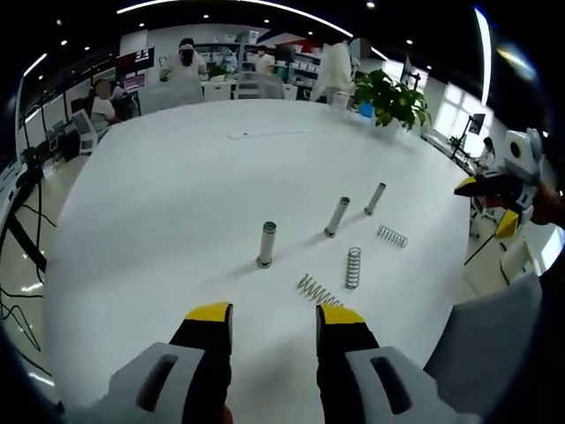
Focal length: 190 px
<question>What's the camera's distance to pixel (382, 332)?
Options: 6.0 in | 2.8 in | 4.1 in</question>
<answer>6.0 in</answer>
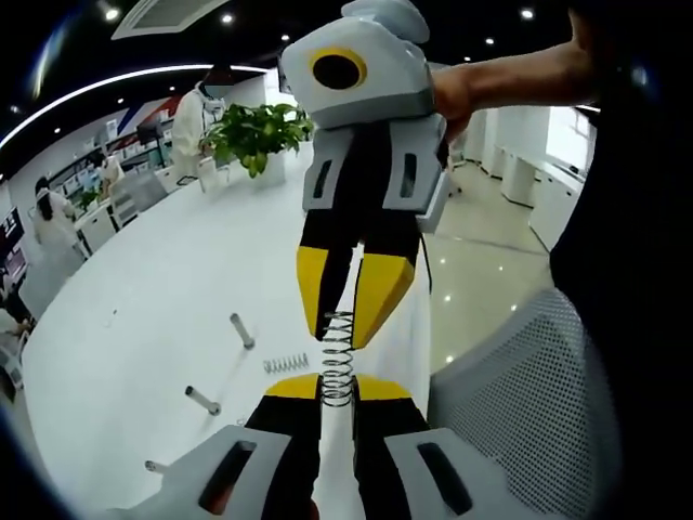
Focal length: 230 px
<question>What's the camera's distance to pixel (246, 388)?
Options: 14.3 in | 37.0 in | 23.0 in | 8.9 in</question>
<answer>8.9 in</answer>
